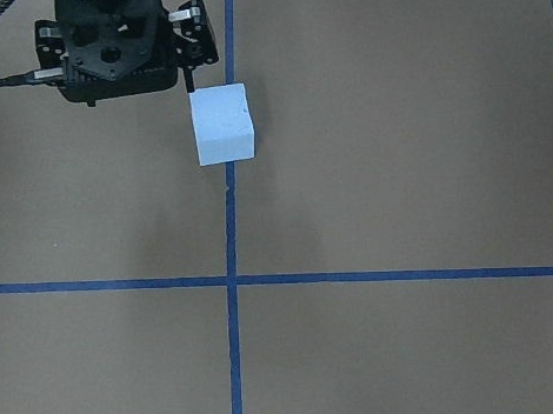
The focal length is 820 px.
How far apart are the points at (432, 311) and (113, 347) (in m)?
0.322
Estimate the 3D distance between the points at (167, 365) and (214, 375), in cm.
4.7
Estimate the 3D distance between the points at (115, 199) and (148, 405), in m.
0.219
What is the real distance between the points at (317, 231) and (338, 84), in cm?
18.4
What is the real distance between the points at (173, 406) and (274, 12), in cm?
46.8
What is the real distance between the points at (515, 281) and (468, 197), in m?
0.104
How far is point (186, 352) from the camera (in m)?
0.805
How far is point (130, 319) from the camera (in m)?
0.814
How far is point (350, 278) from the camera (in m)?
0.842
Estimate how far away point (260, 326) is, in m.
0.816
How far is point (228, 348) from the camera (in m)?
0.806
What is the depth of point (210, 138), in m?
0.850
